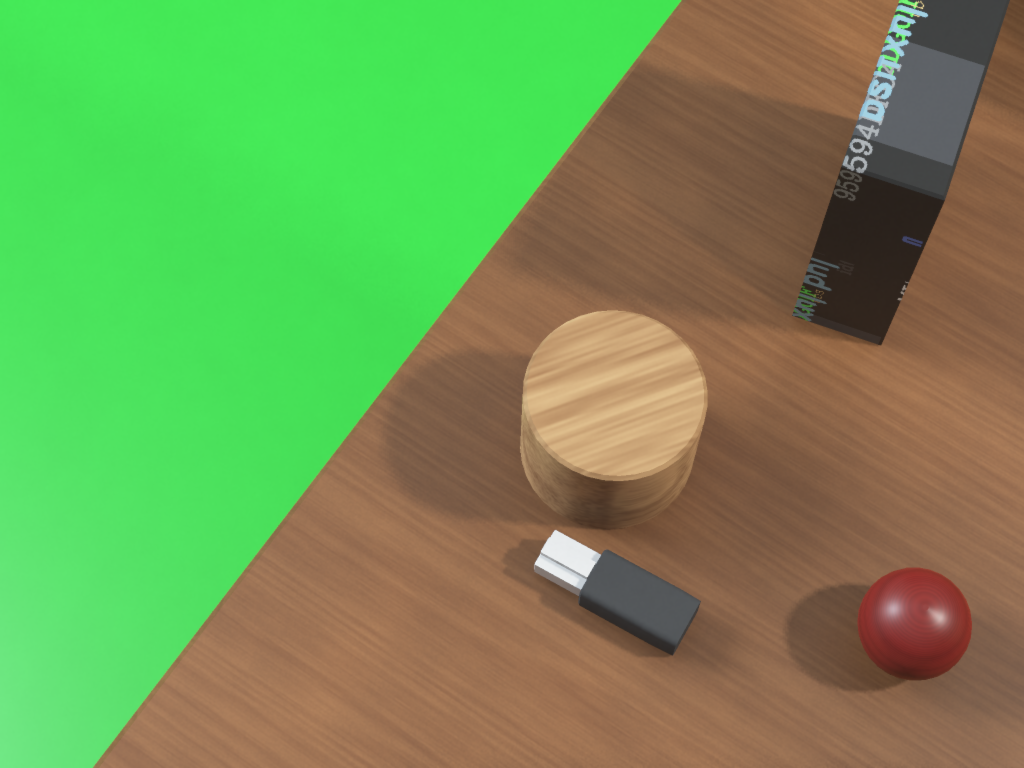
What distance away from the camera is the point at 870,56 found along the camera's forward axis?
64.0cm

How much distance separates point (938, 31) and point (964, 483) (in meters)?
0.132

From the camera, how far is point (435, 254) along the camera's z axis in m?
1.645

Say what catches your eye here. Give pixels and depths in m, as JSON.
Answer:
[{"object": "box", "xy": [899, 163], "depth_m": 0.521}, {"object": "plug", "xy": [619, 591], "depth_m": 0.557}]

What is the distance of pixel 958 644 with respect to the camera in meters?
0.540

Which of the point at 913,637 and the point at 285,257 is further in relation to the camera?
the point at 285,257

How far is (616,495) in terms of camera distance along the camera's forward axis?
551 mm

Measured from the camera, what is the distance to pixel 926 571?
0.548m

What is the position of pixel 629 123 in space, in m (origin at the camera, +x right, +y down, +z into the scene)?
(0.036, -0.081, 0.629)

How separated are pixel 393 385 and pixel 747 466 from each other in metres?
0.105

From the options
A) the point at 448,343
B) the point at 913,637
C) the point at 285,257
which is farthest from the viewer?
the point at 285,257

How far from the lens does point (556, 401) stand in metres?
0.548

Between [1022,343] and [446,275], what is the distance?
105.8cm

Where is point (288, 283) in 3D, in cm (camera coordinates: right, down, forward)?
(-17.9, -8.1, 163.3)

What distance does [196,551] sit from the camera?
5.063 ft

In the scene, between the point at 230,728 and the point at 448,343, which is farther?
the point at 448,343

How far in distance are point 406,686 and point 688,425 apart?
10.6 cm

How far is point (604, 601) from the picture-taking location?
55.6cm
